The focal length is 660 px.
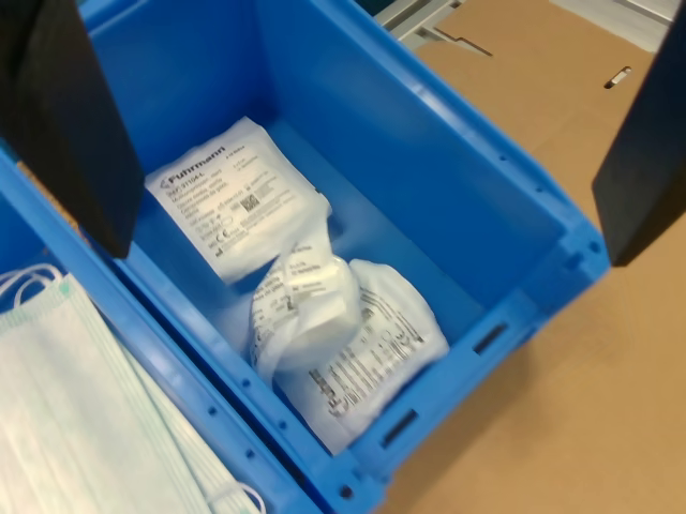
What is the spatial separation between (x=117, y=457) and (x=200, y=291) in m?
0.096

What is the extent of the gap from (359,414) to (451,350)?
5.5 centimetres

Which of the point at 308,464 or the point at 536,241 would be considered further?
the point at 536,241

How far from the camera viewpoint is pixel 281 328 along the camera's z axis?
30.1 cm

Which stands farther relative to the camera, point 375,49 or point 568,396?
point 568,396

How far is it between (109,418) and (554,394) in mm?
226

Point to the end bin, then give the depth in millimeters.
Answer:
[504,229], 300 millimeters

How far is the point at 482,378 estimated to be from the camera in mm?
297

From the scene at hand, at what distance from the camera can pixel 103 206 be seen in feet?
0.341

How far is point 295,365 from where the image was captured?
31.1cm

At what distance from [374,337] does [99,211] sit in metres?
0.225

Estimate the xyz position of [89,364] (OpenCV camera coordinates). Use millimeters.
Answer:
(-131, 56, 341)

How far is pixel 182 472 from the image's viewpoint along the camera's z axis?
1.045 ft

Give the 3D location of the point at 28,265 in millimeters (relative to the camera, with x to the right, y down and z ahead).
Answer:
(-181, 5, 381)

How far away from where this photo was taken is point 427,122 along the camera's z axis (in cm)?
29.0

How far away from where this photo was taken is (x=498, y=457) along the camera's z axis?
13.12 inches

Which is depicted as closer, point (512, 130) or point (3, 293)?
point (3, 293)

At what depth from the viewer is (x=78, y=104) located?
94mm
